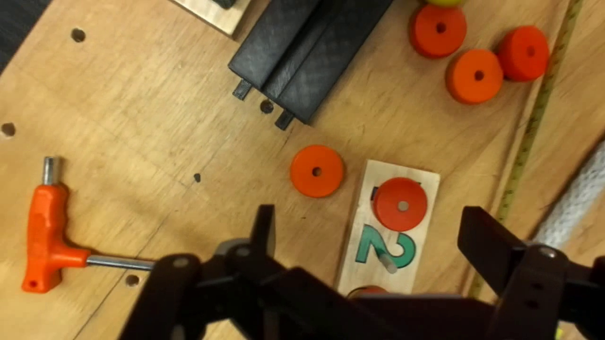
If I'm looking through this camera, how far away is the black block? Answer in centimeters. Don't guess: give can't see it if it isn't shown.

About 22.5cm from the camera.

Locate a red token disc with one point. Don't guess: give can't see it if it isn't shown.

(399, 203)

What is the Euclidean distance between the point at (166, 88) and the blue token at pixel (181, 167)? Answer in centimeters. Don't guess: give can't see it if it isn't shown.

can't see it

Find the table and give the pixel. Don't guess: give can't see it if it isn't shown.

(142, 189)

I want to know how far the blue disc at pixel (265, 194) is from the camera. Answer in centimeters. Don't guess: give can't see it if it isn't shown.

can't see it

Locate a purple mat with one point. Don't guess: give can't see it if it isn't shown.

can't see it

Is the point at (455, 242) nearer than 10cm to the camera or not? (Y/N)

N

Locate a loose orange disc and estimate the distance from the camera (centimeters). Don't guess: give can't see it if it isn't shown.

(317, 171), 24.3cm

